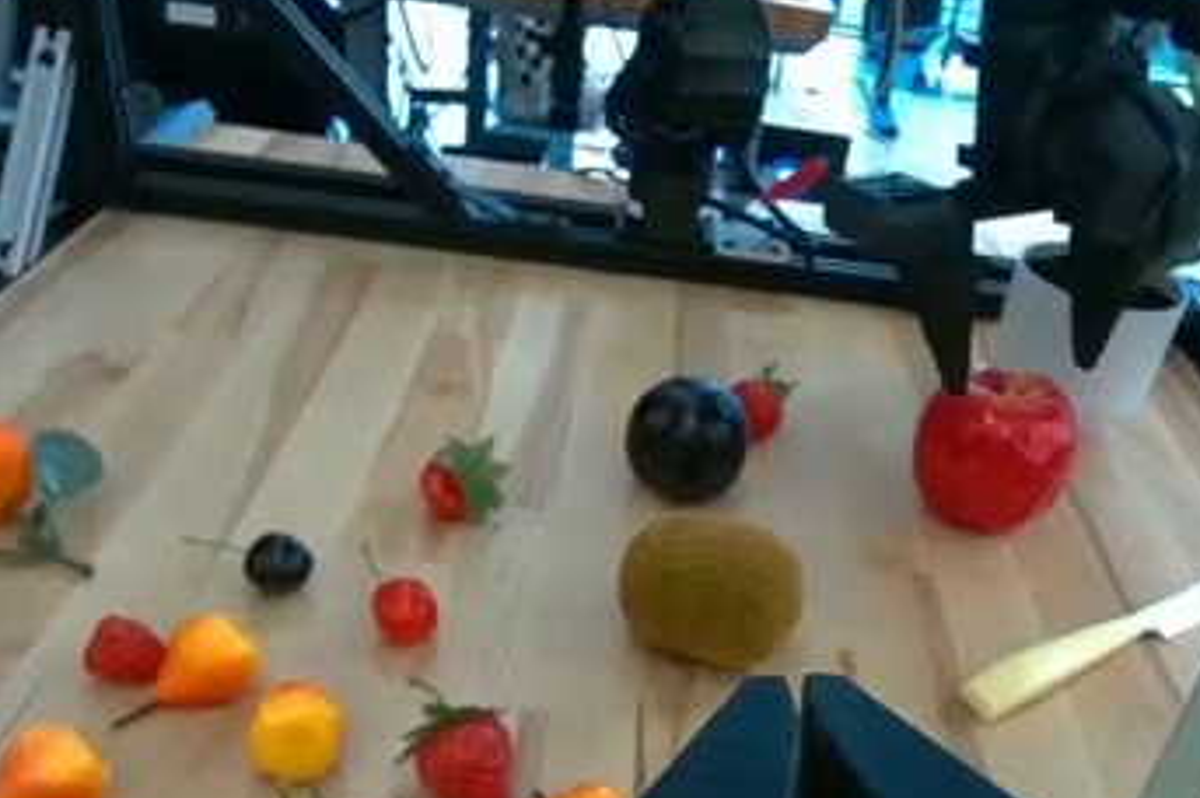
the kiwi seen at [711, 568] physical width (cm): 7
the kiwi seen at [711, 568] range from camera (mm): 432
